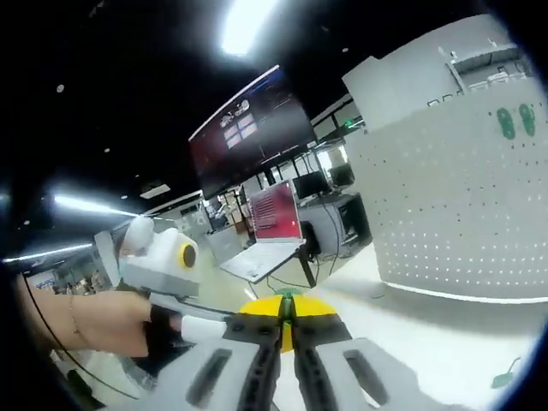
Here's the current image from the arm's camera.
Tell me the distance from the viewpoint to the spot at column 288, row 120. Answer in a sentence.

The spot at column 288, row 120 has a depth from the camera of 21.6 inches.

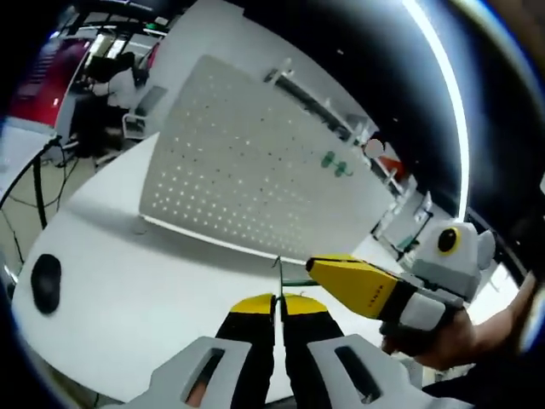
Tell me the distance from the viewpoint to the spot at column 300, row 77. Answer in a sentence.

The spot at column 300, row 77 has a depth from the camera of 92.3 inches.

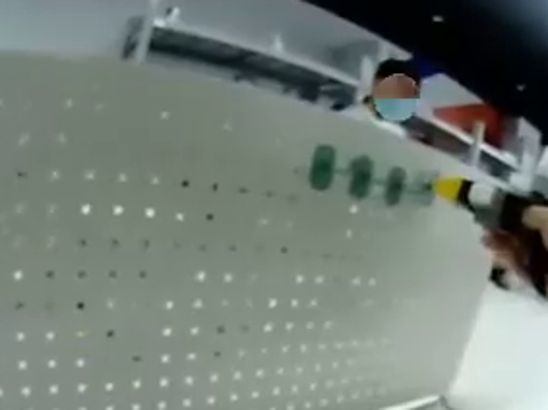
Tell me the distance from the viewpoint to the spot at column 382, row 256. Answer in a sentence.

The spot at column 382, row 256 has a depth from the camera of 17.9 inches.

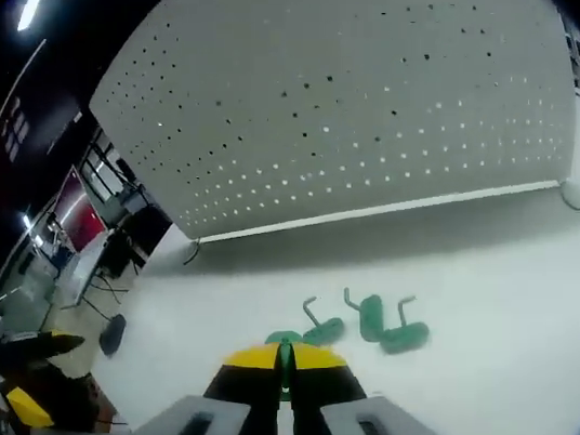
Tell me the distance from the viewpoint to the spot at column 363, row 338. Answer in a sentence.

The spot at column 363, row 338 has a depth from the camera of 7.1 inches.

